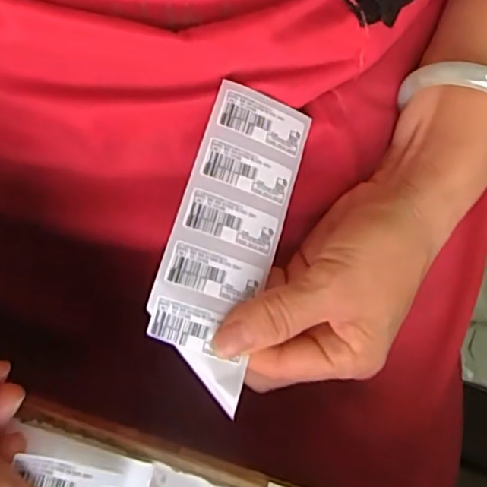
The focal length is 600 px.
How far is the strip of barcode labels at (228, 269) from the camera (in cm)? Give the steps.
Edge pixels: (272, 98), (199, 381)
True size: about 13.7 cm
Size in pixels = sqrt((272 - 199)^2 + (381 - 98)^2) = 292 px
Depth = focal length * true size / size in pixels = 600 * 13.7 / 292 = 28.2 cm
